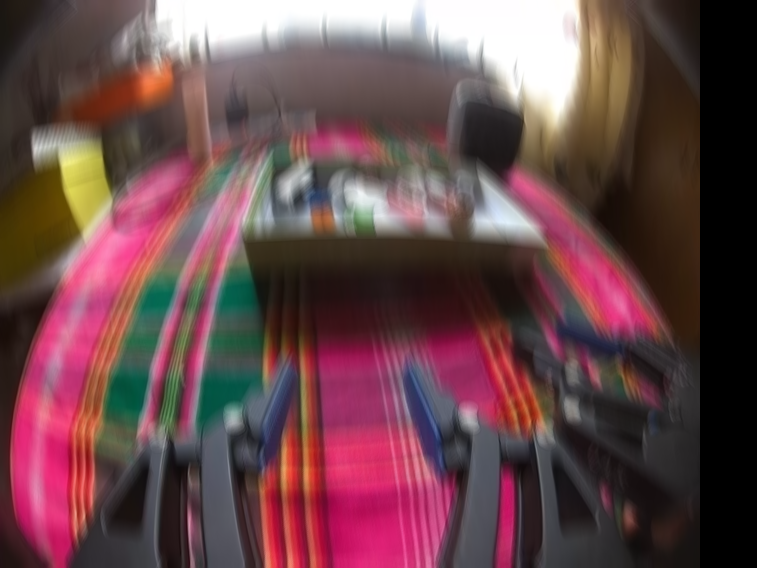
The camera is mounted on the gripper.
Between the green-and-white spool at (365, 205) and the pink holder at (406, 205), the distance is 5.4 centimetres.
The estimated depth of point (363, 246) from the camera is 17.5 centimetres.
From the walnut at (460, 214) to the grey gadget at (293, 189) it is 14.9 centimetres.
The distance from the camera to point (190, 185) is 29.2 centimetres.
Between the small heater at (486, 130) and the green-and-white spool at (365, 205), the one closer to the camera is the green-and-white spool.
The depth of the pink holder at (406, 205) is 22.8 centimetres.
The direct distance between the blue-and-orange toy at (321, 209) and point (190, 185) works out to 21.6 centimetres.
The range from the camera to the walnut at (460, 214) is 21.9 centimetres.
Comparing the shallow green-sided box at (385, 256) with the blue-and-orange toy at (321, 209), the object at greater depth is the blue-and-orange toy.
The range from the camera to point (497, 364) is 14.4 centimetres.
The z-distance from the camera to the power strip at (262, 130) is 40.2 centimetres.
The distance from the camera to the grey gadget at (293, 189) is 22.0 centimetres.
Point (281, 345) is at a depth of 14.9 centimetres.
